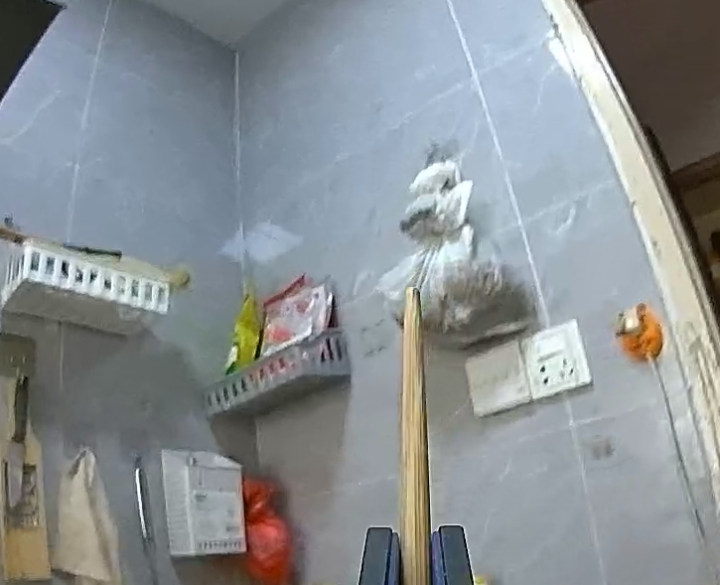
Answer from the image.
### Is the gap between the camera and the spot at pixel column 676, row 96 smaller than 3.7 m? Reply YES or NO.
YES.

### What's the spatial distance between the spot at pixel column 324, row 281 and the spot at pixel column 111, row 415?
Around 428 mm, point to point.

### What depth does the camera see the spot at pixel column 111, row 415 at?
883 mm.

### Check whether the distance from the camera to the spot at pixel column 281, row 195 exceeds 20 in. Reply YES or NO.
YES.

